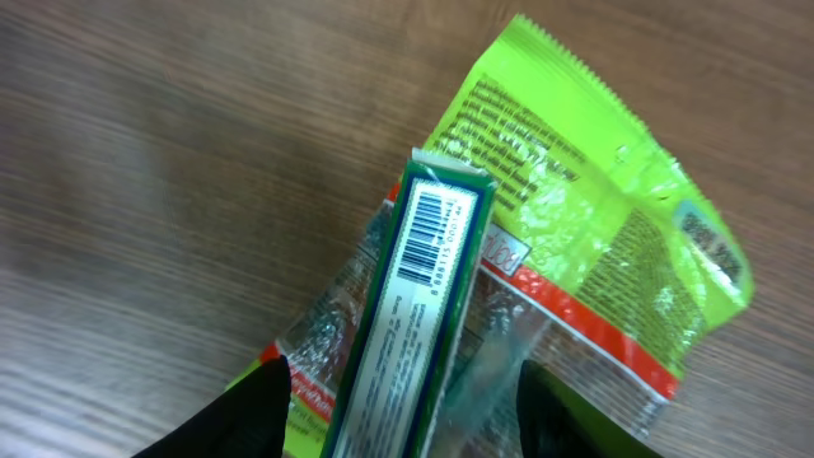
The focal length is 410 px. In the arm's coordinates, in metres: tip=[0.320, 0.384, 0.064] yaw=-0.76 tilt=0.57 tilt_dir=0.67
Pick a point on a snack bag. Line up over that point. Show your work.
Snack bag: pixel (614, 274)
Spot straight below the gripper: (398, 367)
Error right in the image ≈ 0.074 m
Error up in the image ≈ 0.026 m
Image right, in the arm's axes = (cos(yaw), sin(yaw)) = (cos(-0.76), sin(-0.76)) = (0.725, -0.689)
Image up, in the arm's axes = (-sin(yaw), cos(yaw)) = (0.689, 0.725)
Move = error right × image right + error up × image up = 0.074 × (0.725, -0.689) + 0.026 × (0.689, 0.725) = (0.072, -0.032) m
Target = tip + move = (0.320, 0.384) + (0.072, -0.032) = (0.392, 0.352) m
Distance to move = √(0.072² + (-0.032)²) = 0.079 m
Lined up before the move (within 0.02 m)? 0.079 ≥ 0.02, so no
